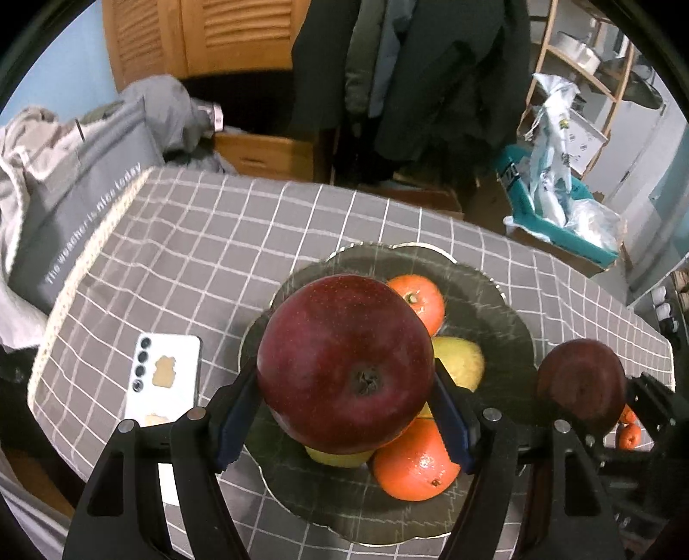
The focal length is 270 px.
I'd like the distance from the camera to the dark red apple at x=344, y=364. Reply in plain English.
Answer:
Close to 3.0 inches.
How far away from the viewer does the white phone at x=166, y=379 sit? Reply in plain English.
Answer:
I'd estimate 7.4 inches.
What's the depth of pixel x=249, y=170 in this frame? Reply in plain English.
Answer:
About 28.3 inches from the camera.
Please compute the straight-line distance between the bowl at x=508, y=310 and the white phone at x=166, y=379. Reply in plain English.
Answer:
Around 12.4 inches.
